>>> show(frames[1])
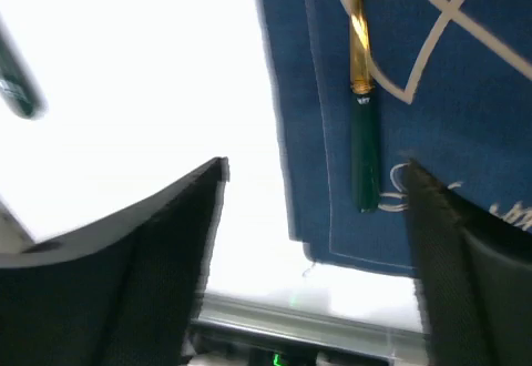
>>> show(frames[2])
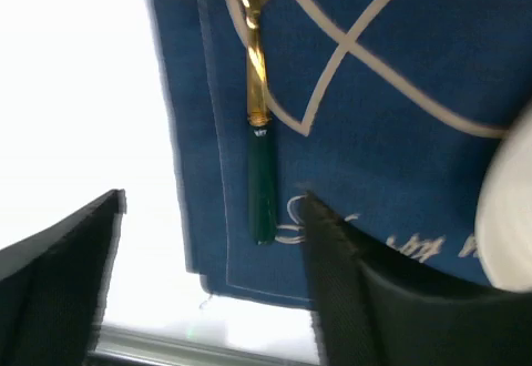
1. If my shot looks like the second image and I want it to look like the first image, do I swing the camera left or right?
left
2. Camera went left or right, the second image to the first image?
left
